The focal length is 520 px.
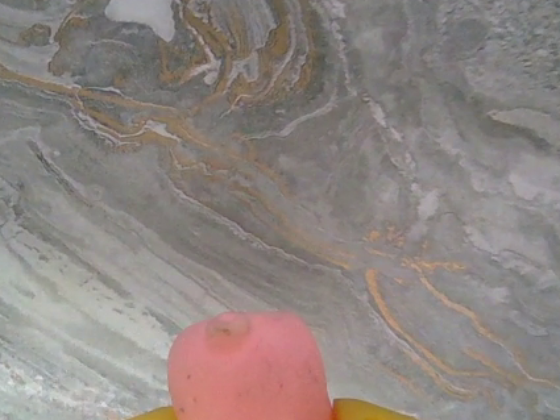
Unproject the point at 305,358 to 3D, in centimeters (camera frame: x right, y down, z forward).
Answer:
(0.4, 2.4, 8.1)

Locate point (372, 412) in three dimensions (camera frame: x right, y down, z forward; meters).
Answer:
(0.015, 0.033, 0.084)

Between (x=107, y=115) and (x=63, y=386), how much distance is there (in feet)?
0.281

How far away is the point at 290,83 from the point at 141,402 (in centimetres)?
10.9

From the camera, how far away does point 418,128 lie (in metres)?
0.160

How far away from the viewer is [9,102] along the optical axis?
15.2cm

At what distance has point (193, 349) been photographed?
0.082 metres

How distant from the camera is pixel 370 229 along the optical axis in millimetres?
160

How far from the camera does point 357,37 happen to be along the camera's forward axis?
15.8cm

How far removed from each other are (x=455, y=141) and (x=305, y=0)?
6.2 centimetres

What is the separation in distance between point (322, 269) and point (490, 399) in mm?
69

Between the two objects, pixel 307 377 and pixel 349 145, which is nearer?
pixel 307 377

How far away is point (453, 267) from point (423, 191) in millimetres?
26

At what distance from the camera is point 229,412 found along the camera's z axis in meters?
0.077

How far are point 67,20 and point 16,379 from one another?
0.112 metres

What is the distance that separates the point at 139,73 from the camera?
0.155 metres

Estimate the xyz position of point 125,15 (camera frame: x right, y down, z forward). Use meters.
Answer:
(-0.046, -0.058, 0.154)

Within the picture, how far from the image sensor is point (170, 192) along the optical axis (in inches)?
6.15

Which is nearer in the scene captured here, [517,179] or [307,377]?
[307,377]

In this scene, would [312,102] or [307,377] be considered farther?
[312,102]

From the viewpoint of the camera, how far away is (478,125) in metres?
0.161
